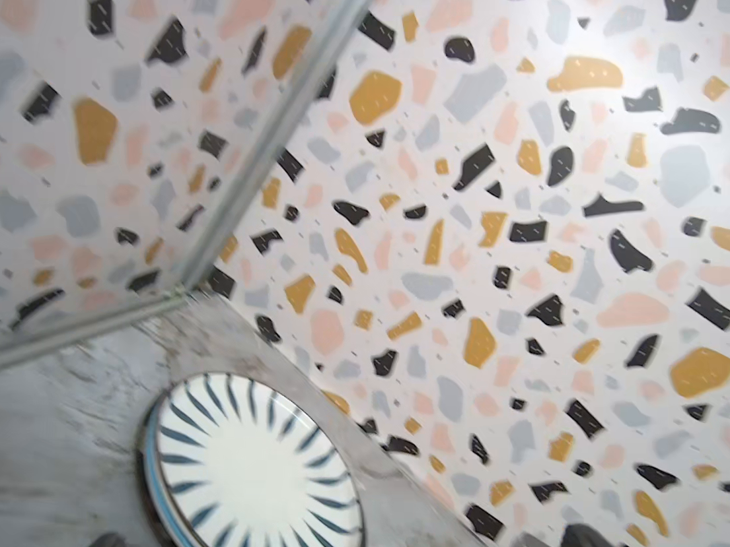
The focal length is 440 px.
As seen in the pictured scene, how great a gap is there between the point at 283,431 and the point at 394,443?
0.805 ft

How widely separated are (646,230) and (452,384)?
0.949 ft

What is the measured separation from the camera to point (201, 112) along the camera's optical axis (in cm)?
46.8

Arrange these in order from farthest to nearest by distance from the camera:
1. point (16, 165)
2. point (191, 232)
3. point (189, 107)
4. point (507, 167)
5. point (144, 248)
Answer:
1. point (191, 232)
2. point (507, 167)
3. point (144, 248)
4. point (189, 107)
5. point (16, 165)

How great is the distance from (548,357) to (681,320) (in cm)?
15.2

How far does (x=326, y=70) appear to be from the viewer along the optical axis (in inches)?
22.72

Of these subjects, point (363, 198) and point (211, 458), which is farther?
point (363, 198)

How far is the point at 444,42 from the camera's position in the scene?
55.6 centimetres

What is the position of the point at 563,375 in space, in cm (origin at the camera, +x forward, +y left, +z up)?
(57.7, -25.2, -12.5)

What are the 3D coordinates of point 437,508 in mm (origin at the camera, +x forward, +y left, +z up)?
(570, -93, -291)

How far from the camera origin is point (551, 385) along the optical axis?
580mm

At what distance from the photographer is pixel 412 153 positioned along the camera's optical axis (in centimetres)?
57.9

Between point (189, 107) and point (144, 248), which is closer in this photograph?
point (189, 107)

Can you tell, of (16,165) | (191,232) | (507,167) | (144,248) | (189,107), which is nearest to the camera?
(16,165)

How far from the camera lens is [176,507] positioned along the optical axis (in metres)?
0.278

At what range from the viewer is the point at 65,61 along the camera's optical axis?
1.018 ft

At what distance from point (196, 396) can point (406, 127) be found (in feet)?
1.281

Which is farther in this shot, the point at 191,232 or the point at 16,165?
the point at 191,232

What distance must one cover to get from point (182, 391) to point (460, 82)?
0.453 m

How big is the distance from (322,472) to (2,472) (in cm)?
26.0

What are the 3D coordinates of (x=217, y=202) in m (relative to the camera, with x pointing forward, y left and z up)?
(0.603, 0.204, 0.088)

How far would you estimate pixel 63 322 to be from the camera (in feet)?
1.465

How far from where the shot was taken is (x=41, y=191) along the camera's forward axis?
13.85 inches
